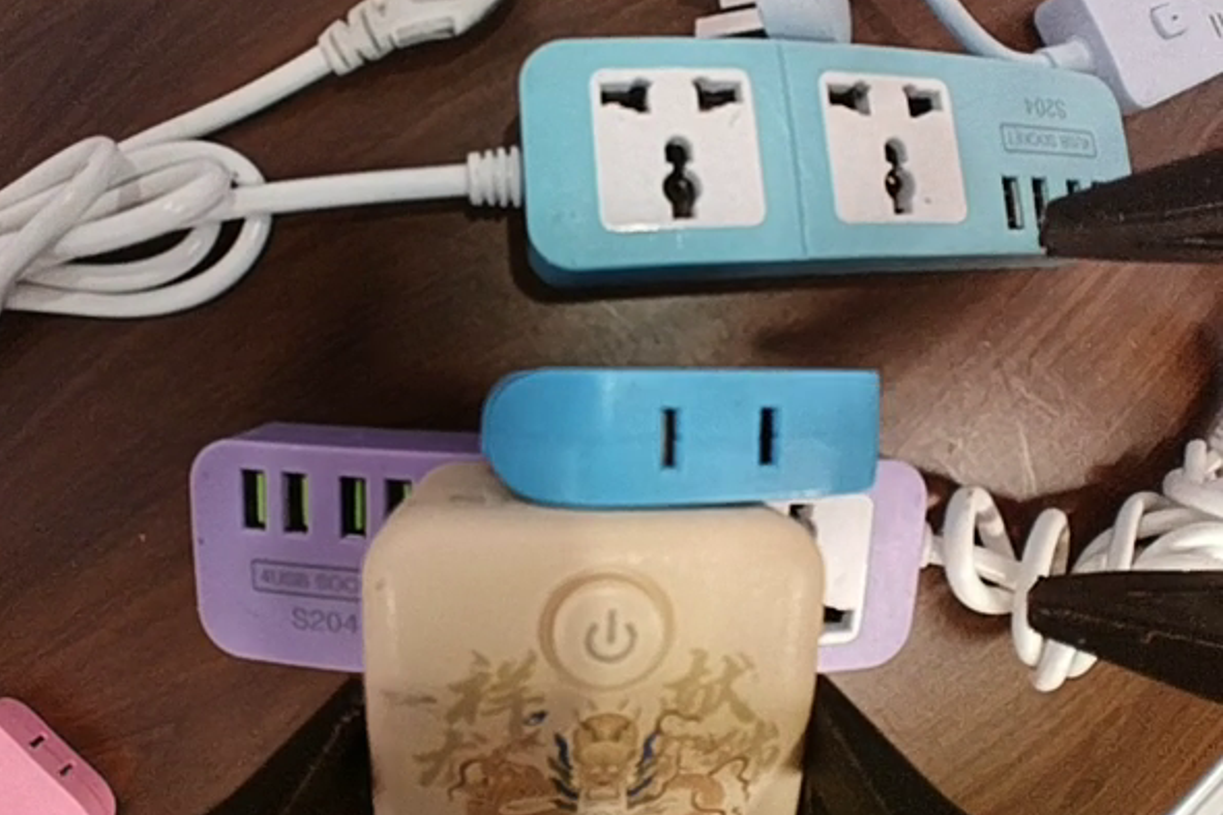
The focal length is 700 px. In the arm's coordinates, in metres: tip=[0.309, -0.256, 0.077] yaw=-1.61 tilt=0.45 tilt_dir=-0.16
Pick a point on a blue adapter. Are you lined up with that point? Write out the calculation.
Blue adapter: pixel (683, 439)
Going straight down, the gripper lands at: (586, 714)
Gap right in the picture ≈ 0.010 m
Gap up in the picture ≈ 0.042 m
Picture right, in the arm's axes = (cos(yaw), sin(yaw)) = (cos(-1.61), sin(-1.61)) = (-0.039, -0.999)
Picture up, in the arm's axes = (-sin(yaw), cos(yaw)) = (0.999, -0.039)
Move = gap right × picture right + gap up × picture up = 0.010 × (-0.039, -0.999) + 0.042 × (0.999, -0.039) = (0.042, -0.012) m
Goal = tip + move = (0.309, -0.256) + (0.042, -0.012) = (0.351, -0.268) m
Length of the move = √(0.042² + (-0.012)²) = 0.044 m
Lined up (within 0.02 m)? 0.044 ≥ 0.02, so no
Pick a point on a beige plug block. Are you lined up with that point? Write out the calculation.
Beige plug block: pixel (594, 665)
Going straight down, the gripper lands at: (586, 714)
Gap right in the picture ≈ -0.001 m
Gap up in the picture ≈ 0.018 m
Picture right, in the arm's axes = (cos(yaw), sin(yaw)) = (cos(-1.61), sin(-1.61)) = (-0.039, -0.999)
Picture up, in the arm's axes = (-sin(yaw), cos(yaw)) = (0.999, -0.039)
Move = gap right × picture right + gap up × picture up = -0.001 × (-0.039, -0.999) + 0.018 × (0.999, -0.039) = (0.018, 0.000) m
Goal = tip + move = (0.309, -0.256) + (0.018, 0.000) = (0.327, -0.256) m
Length of the move = √(0.018² + 0.000²) = 0.018 m
Lined up (within 0.02 m)? 0.018 < 0.02, so yes
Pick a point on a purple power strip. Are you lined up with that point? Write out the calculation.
Purple power strip: pixel (292, 542)
Going straight down, the gripper lands at: (586, 714)
Gap right in the picture ≈ -0.057 m
Gap up in the picture ≈ 0.015 m
Picture right, in the arm's axes = (cos(yaw), sin(yaw)) = (cos(-1.61), sin(-1.61)) = (-0.039, -0.999)
Picture up, in the arm's axes = (-sin(yaw), cos(yaw)) = (0.999, -0.039)
Move = gap right × picture right + gap up × picture up = -0.057 × (-0.039, -0.999) + 0.015 × (0.999, -0.039) = (0.017, 0.056) m
Goal = tip + move = (0.309, -0.256) + (0.017, 0.056) = (0.326, -0.200) m
Length of the move = √(0.017² + 0.056²) = 0.059 m
Lined up (within 0.02 m)? 0.059 ≥ 0.02, so no
